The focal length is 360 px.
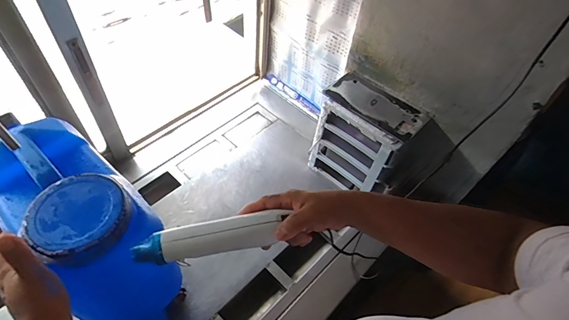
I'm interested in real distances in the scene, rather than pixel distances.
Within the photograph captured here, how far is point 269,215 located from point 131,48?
1.83m

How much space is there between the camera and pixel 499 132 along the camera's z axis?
0.72m

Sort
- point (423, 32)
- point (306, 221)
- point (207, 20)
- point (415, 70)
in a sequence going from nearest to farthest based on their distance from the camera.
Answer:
1. point (306, 221)
2. point (423, 32)
3. point (415, 70)
4. point (207, 20)

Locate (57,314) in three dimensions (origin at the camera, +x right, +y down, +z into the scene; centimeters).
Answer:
(-23.4, 15.9, 36.6)

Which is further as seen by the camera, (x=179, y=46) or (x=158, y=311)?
(x=179, y=46)

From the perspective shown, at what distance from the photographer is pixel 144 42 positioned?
1.97m

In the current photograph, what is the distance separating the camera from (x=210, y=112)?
1.14 meters

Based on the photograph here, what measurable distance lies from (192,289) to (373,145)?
1.704 feet

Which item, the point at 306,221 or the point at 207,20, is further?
the point at 207,20

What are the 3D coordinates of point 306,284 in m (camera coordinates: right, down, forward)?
(0.050, 0.285, 0.812)

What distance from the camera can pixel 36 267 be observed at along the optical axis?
36.4 centimetres

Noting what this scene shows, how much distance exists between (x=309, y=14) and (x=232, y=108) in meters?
0.39

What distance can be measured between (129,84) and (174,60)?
20.9cm

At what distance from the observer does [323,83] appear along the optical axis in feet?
3.48

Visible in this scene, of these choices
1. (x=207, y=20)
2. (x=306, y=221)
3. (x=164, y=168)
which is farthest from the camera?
(x=207, y=20)

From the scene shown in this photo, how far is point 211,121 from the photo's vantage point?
44.04 inches

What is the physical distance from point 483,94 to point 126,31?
6.097 ft

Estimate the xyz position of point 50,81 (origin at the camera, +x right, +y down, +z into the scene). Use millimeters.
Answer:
(-493, -165, 747)

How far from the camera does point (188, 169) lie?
0.99 meters

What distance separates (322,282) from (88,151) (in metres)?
0.62

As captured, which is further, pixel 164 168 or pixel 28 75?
pixel 164 168

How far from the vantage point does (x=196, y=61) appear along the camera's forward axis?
1.43 meters

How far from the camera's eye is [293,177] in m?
1.01
